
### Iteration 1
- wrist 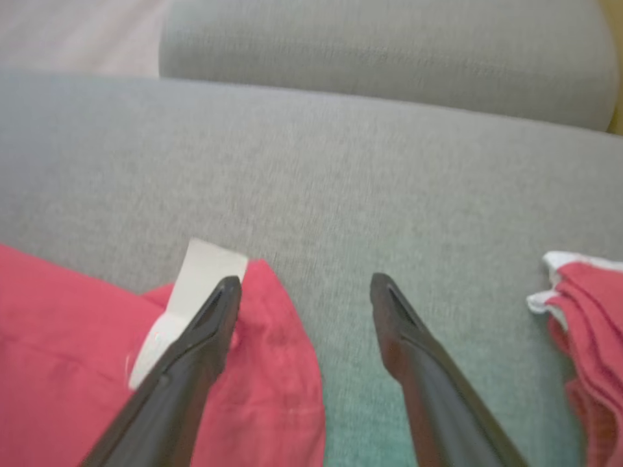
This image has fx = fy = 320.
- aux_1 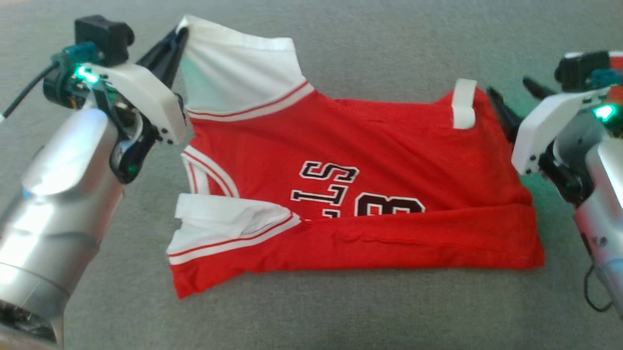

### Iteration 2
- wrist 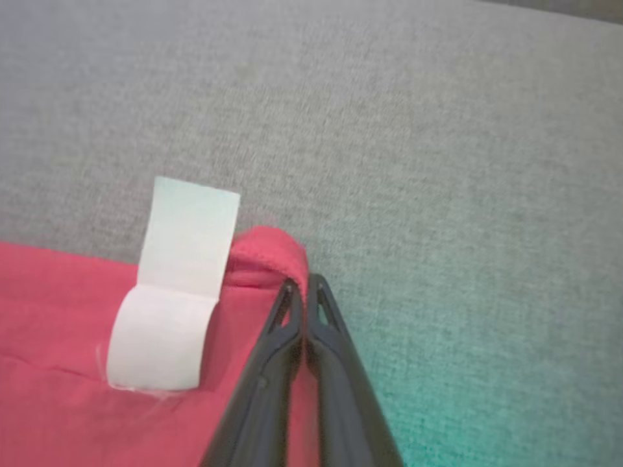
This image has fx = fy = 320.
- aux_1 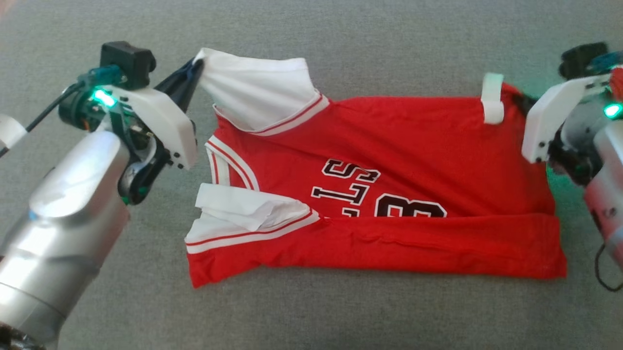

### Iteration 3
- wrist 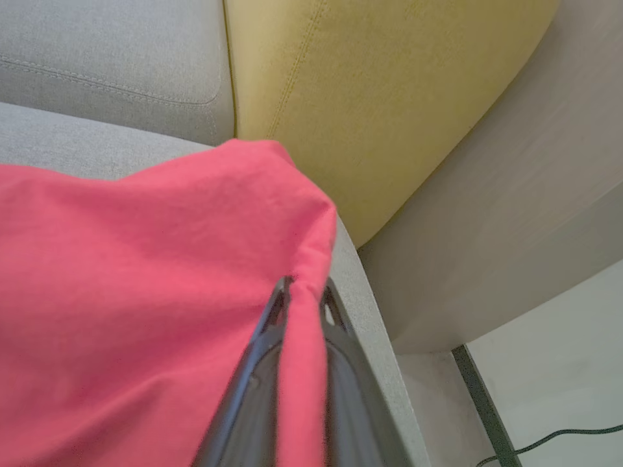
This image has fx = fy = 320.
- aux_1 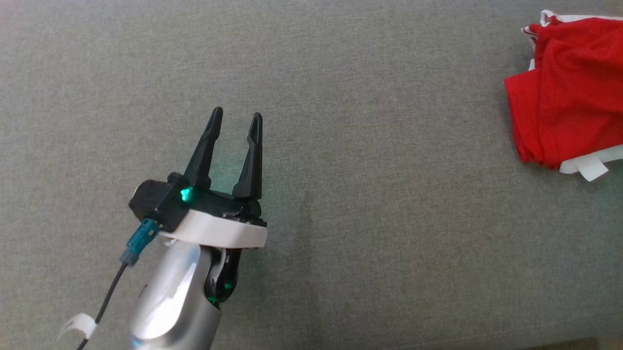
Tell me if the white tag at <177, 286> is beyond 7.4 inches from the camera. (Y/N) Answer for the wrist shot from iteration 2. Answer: N.
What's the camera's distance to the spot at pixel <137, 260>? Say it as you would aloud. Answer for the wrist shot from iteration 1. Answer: Six inches.
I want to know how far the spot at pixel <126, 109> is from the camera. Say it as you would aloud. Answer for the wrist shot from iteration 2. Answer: Six inches.
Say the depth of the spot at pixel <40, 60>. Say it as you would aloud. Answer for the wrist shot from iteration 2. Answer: Six inches.
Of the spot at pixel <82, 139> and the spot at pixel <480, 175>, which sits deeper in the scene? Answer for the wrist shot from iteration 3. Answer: The spot at pixel <480, 175>.
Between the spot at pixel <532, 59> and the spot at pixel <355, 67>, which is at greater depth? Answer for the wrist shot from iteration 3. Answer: The spot at pixel <532, 59>.
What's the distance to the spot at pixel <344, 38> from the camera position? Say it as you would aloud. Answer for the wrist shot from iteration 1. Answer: Fourteen inches.
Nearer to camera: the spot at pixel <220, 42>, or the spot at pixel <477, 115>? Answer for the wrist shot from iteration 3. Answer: The spot at pixel <477, 115>.
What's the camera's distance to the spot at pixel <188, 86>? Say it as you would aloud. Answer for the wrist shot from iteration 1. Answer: Ten inches.
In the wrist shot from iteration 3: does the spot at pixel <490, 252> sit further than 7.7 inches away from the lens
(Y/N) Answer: Y.
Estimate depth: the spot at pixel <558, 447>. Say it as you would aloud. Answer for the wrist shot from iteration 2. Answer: Four inches.
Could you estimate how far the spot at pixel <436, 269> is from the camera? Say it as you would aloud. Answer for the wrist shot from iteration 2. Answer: Four inches.
